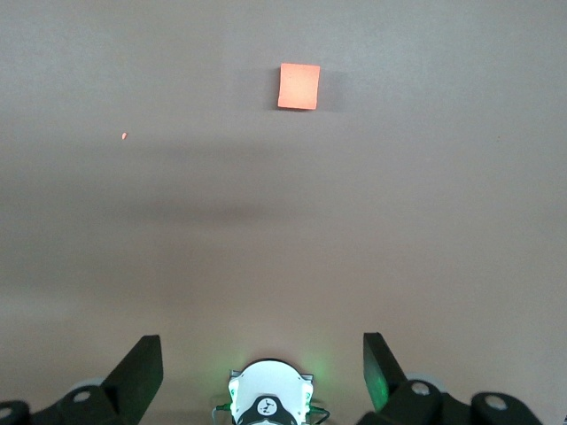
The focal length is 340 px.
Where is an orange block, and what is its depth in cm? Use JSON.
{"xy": [299, 79], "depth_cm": 52.1}
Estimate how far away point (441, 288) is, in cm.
69.0
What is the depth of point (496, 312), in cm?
70.3
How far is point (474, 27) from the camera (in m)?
0.537
